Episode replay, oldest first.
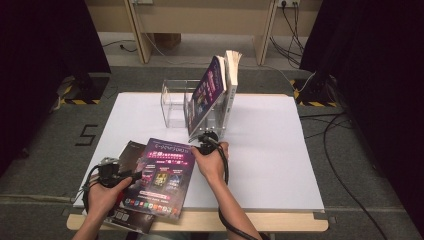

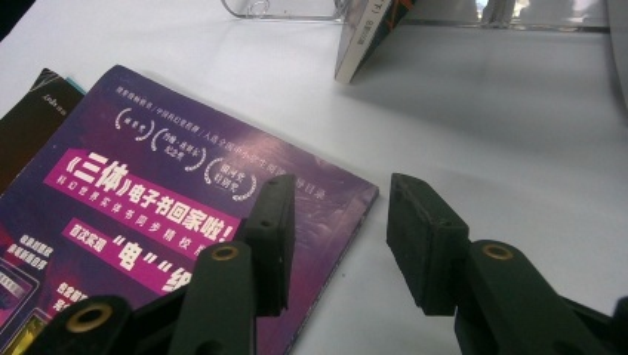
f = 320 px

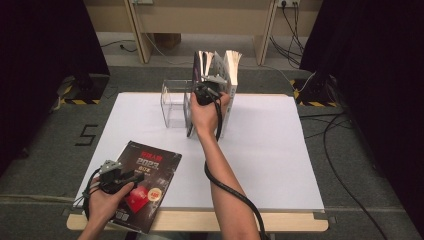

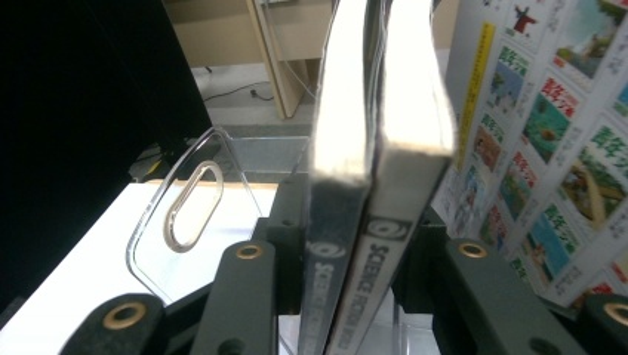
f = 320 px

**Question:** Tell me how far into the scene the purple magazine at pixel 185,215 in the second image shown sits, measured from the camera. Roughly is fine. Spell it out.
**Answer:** fifteen centimetres

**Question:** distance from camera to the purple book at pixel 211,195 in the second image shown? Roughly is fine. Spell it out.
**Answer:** fifteen centimetres

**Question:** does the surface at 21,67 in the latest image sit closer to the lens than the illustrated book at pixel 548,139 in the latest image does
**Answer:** no

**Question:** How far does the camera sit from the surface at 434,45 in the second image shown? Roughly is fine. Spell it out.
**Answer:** sixteen centimetres

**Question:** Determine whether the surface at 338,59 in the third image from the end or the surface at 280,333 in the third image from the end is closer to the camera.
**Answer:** the surface at 280,333 in the third image from the end

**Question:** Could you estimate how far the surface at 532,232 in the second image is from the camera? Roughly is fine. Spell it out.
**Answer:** eleven centimetres

